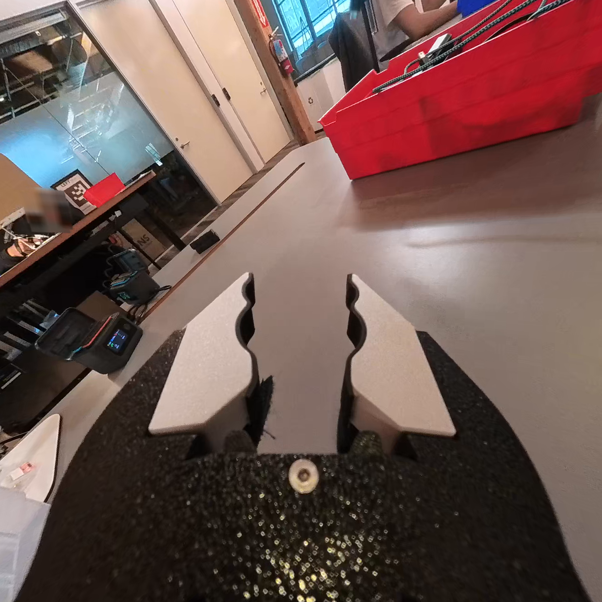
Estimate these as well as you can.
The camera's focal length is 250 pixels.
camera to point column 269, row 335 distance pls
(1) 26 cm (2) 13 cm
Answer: (1) 26 cm
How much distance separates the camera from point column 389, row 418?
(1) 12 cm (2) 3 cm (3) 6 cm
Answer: (3) 6 cm
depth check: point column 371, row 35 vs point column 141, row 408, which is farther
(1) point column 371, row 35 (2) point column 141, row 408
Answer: (1) point column 371, row 35
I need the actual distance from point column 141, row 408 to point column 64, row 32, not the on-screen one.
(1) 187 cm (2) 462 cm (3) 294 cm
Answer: (2) 462 cm
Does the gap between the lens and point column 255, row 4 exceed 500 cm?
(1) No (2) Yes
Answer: (1) No
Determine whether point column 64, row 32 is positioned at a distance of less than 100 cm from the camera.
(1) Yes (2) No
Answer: (2) No
